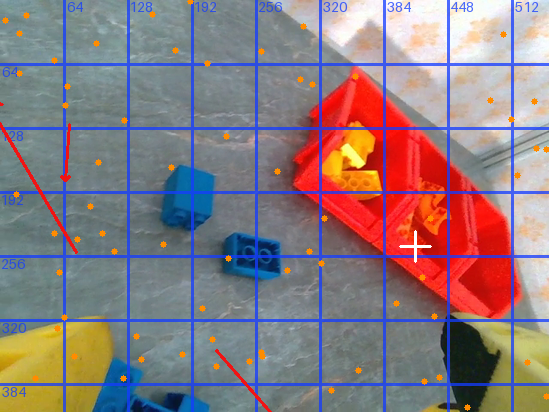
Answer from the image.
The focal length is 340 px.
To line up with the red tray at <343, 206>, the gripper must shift right.
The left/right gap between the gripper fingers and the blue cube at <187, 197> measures 0.068 metres to the left.
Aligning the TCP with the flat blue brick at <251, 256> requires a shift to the left.
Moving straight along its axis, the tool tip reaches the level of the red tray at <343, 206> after 0.262 metres.
